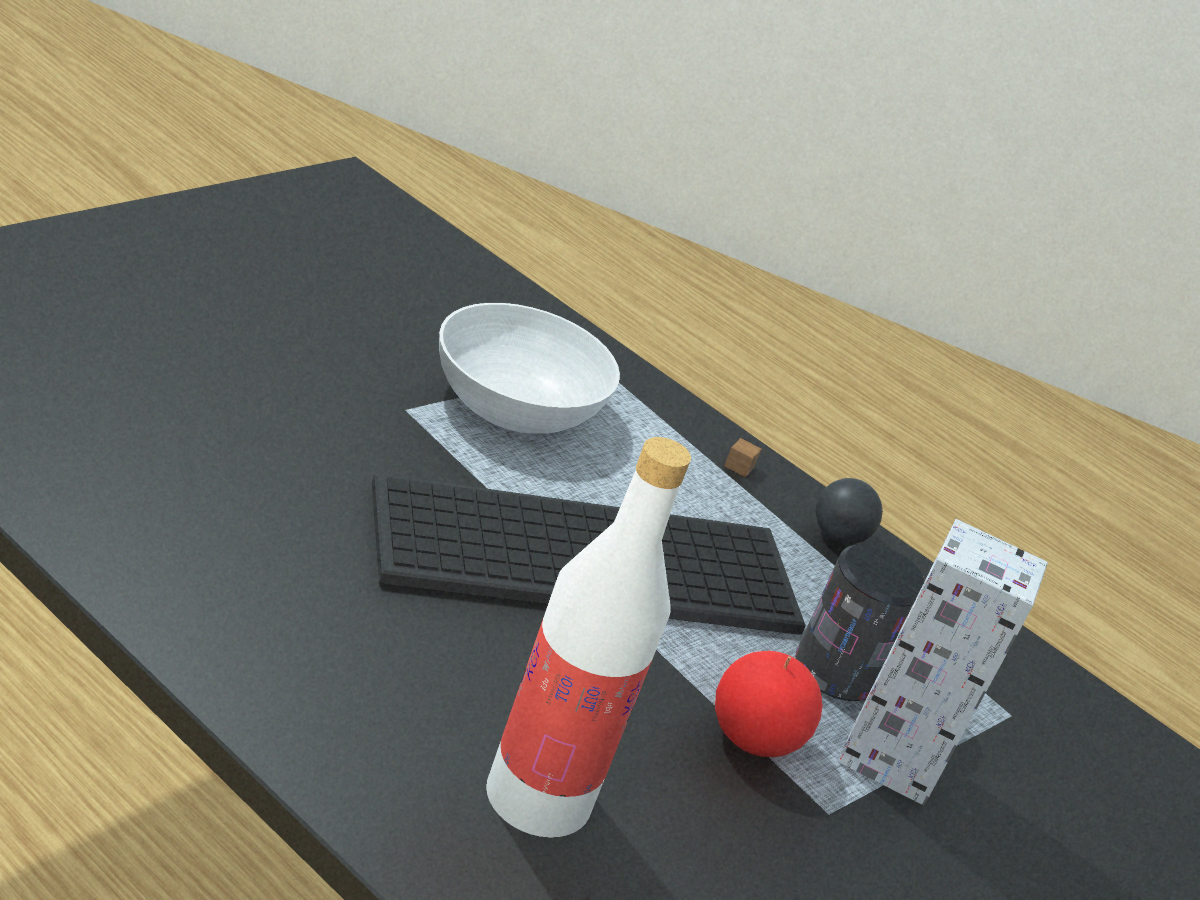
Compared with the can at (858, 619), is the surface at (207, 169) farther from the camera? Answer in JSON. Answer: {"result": true}
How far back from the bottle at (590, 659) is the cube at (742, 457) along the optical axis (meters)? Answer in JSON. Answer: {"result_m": 0.53}
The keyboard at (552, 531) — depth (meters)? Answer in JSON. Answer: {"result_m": 1.45}
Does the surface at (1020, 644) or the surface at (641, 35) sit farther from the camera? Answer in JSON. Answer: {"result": "surface at (641, 35)"}
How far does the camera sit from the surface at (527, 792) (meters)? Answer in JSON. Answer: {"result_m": 1.17}
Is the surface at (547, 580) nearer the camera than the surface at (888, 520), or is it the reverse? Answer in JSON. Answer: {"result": "surface at (547, 580)"}
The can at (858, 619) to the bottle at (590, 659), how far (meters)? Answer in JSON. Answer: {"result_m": 0.33}
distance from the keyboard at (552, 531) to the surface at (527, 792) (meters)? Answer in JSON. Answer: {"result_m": 0.32}
